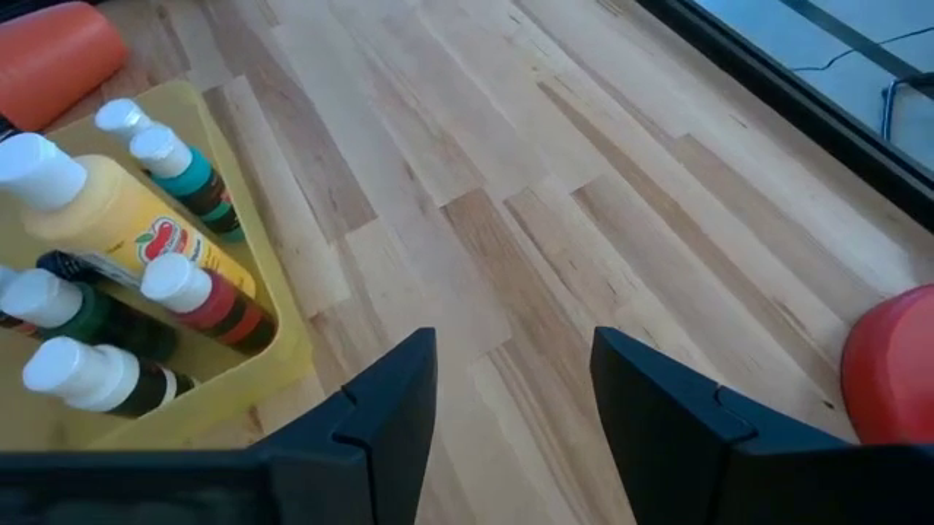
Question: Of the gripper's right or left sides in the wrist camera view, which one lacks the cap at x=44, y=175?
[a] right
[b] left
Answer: a

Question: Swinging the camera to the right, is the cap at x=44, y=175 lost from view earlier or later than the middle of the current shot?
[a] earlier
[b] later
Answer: a

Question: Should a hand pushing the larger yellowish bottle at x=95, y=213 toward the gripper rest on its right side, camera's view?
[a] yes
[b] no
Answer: b

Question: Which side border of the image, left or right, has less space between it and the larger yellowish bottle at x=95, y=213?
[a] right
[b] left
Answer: b

